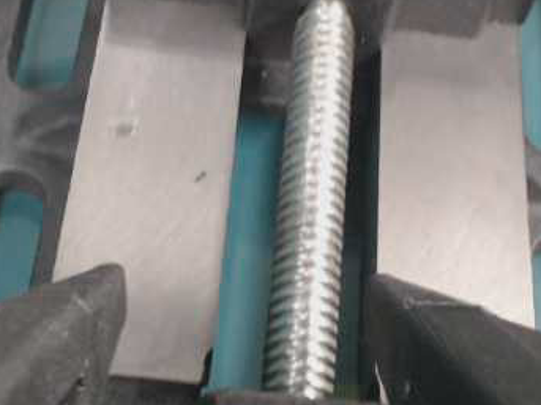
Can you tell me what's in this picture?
It's a close-up of a shiny threaded metal rod running between two flat, silvery metal strips in a dark frame, with a teal surface underneath and dark gripper fingers at the lower edges.

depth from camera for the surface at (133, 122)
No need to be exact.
Approximately 23 cm.

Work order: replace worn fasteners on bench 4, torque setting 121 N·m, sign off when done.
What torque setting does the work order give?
121 N·m

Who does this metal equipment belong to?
I can't tell who owns it from the photo.

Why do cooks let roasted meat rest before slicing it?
Resting helps the meat hold on to its juices when it's cut.

